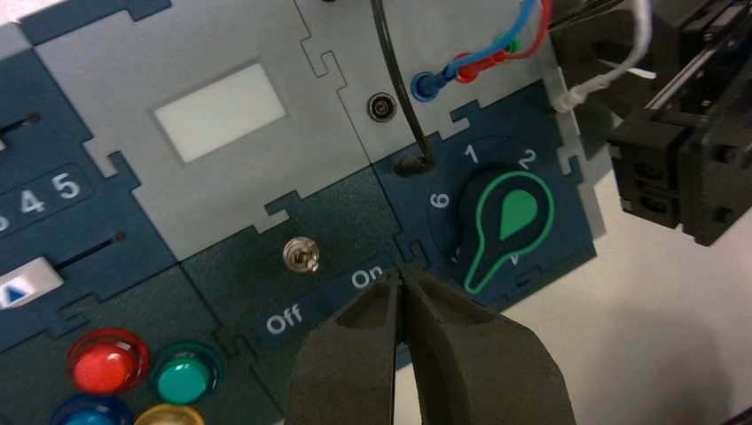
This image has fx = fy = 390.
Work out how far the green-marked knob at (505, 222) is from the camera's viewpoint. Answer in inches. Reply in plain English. The distance from the camera to the green-marked knob at (505, 222) comes out to 7.2 inches.
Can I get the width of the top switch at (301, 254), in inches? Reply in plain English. The estimated width of the top switch at (301, 254) is 0.7 inches.
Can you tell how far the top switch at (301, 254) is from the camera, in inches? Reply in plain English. The top switch at (301, 254) is at a depth of 7.3 inches.
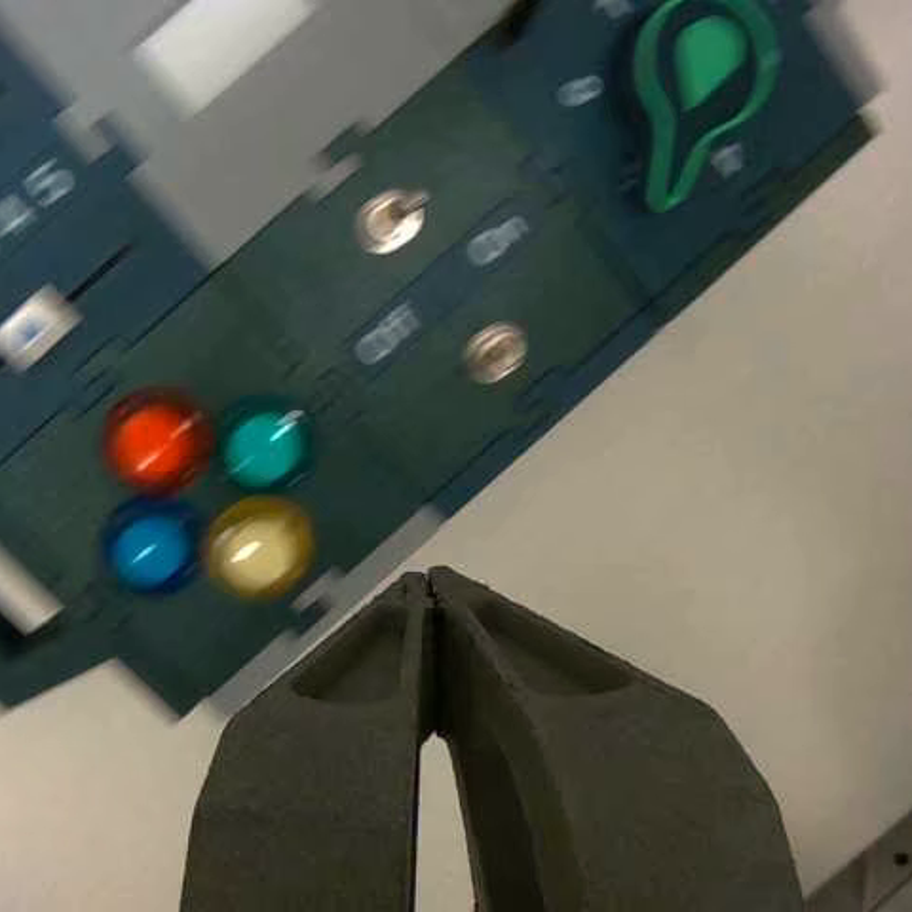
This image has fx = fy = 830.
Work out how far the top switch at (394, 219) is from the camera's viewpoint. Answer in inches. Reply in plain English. The distance from the camera to the top switch at (394, 219) comes out to 10.1 inches.
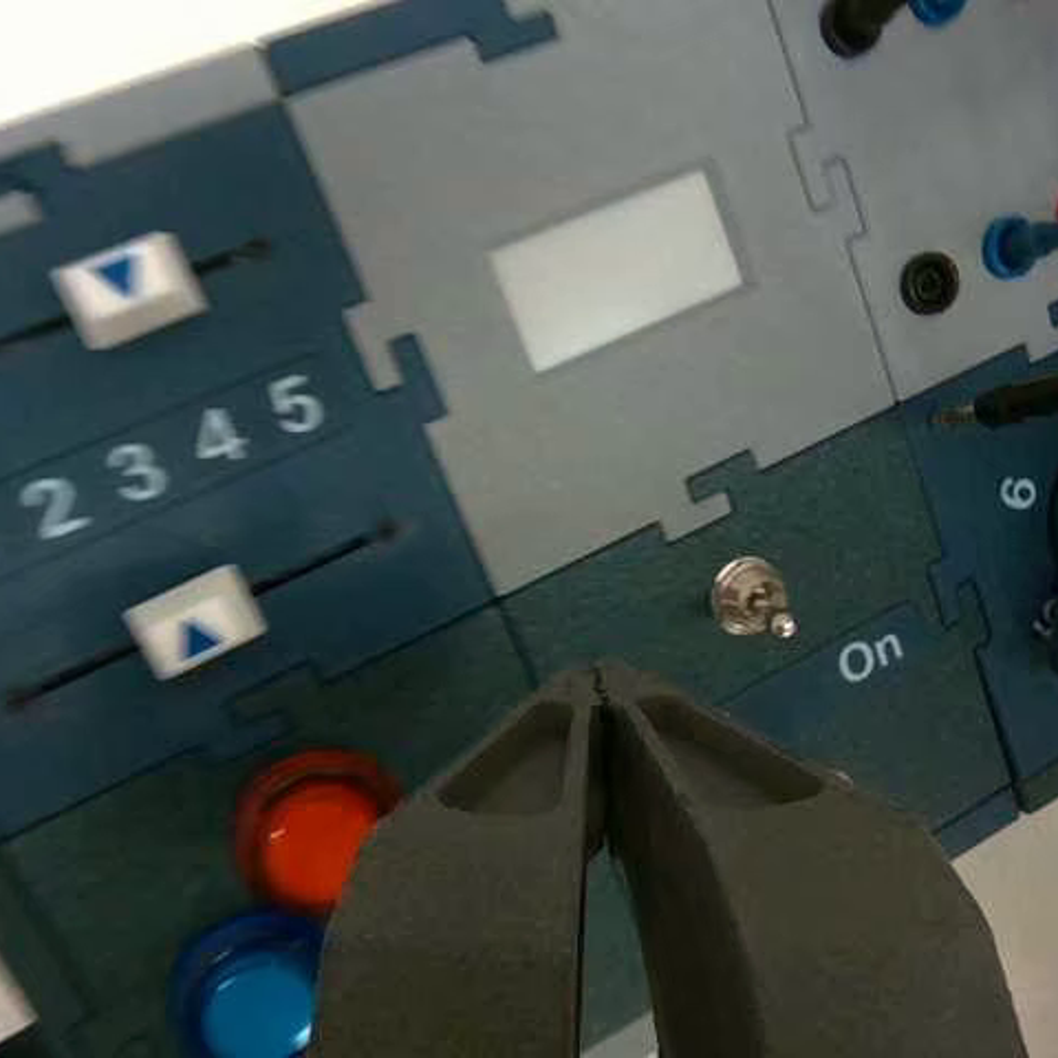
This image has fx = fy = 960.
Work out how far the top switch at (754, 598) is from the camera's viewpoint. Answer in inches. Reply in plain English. The distance from the camera to the top switch at (754, 598) comes out to 8.0 inches.
